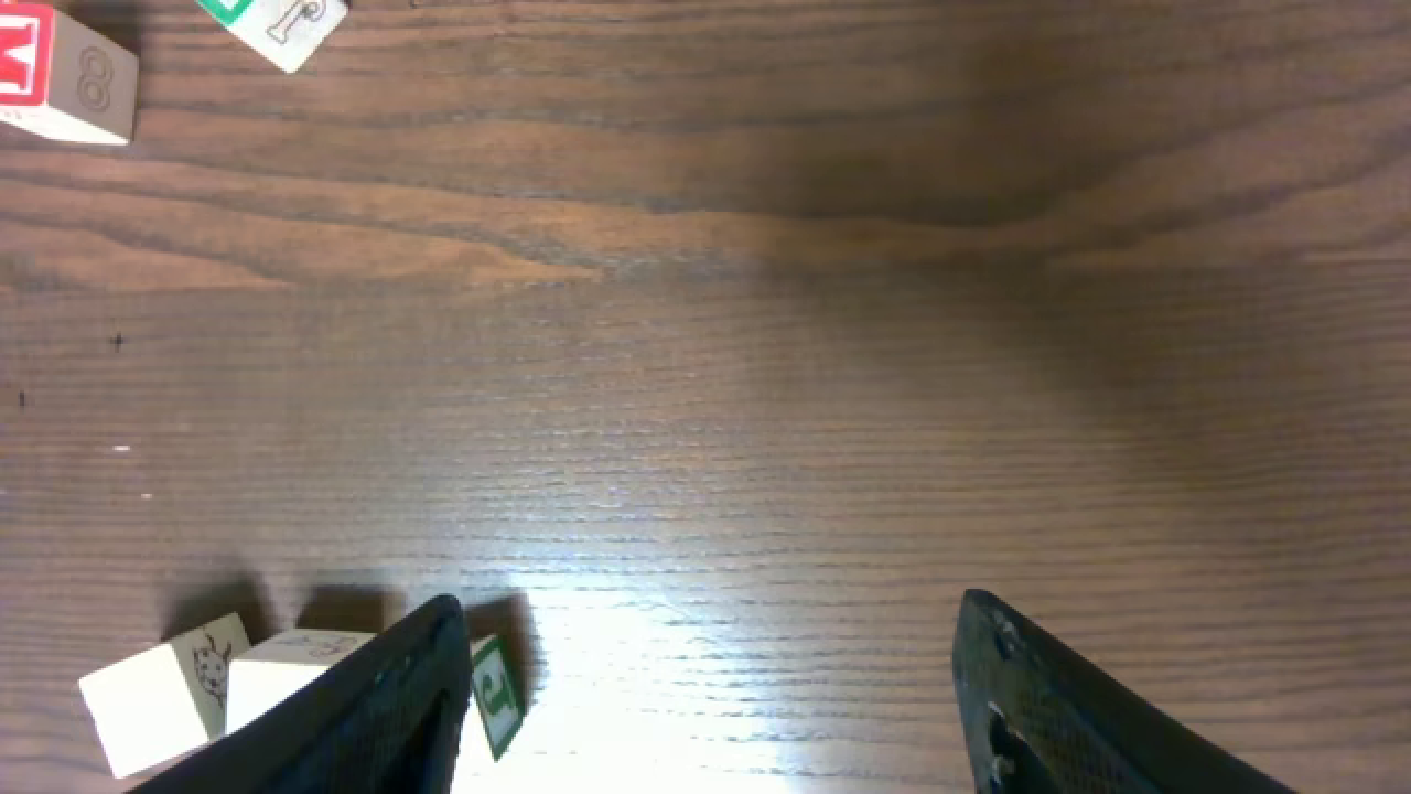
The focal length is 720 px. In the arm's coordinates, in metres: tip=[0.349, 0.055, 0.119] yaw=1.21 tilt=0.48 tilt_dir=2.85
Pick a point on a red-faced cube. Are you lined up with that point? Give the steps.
Red-faced cube: pixel (67, 69)
Where the gripper would land: (716, 525)
Error right in the image ≈ -0.191 m
Error up in the image ≈ 0.136 m
Image right, in the arm's axes = (cos(yaw), sin(yaw)) = (cos(1.21), sin(1.21)) = (0.353, 0.936)
Image up, in the arm's axes = (-sin(yaw), cos(yaw)) = (-0.936, 0.353)
Move = error right × image right + error up × image up = -0.191 × (0.353, 0.936) + 0.136 × (-0.936, 0.353) = (-0.195, -0.131) m
New position = tip + move = (0.349, 0.055) + (-0.195, -0.131) = (0.154, -0.076) m
Length of the move = √((-0.195)² + (-0.131)²) = 0.235 m
Lined up (within 0.02 m)? 0.235 ≥ 0.02, so no
